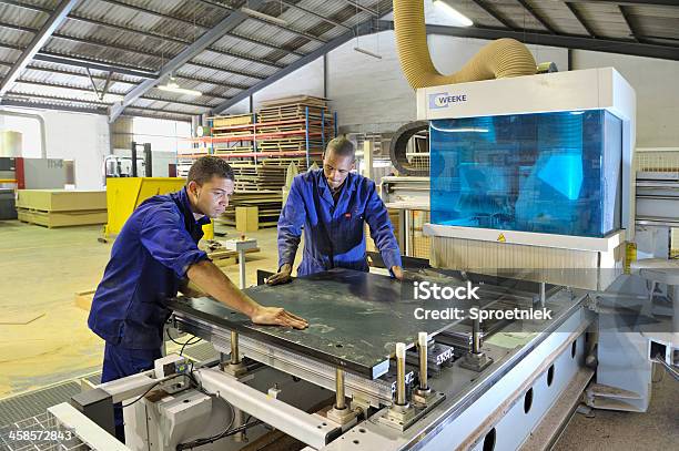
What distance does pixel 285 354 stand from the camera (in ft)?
4.54

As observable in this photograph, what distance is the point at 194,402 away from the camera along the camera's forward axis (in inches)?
56.5

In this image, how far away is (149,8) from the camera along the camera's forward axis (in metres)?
11.0

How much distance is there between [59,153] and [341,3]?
9738 mm

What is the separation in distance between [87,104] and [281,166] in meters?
7.03

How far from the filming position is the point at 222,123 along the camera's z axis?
1484cm

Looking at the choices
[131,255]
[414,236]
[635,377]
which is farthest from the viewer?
[414,236]

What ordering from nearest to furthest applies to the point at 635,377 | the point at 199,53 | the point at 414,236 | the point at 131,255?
the point at 131,255
the point at 635,377
the point at 414,236
the point at 199,53

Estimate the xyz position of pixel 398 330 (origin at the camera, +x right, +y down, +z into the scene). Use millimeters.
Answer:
(167, 297, 1378)

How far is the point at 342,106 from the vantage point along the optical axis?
1422 centimetres

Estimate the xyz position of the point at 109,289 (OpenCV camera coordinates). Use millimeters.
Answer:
(-888, 248, 1885)

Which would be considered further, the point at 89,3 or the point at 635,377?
the point at 89,3

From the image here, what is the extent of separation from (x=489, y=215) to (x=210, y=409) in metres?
1.35

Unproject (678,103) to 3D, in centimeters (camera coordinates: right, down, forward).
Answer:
(654, -235, 942)

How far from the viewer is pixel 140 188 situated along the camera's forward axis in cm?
684

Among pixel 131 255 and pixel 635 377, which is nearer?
pixel 131 255

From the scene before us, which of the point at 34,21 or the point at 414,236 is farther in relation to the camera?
the point at 34,21

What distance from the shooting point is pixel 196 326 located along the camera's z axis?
67.4 inches

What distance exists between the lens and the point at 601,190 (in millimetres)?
1850

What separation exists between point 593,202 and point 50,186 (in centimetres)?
1451

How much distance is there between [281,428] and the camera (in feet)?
4.07

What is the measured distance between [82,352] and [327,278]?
8.68ft

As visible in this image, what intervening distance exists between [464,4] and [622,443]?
9.77 m
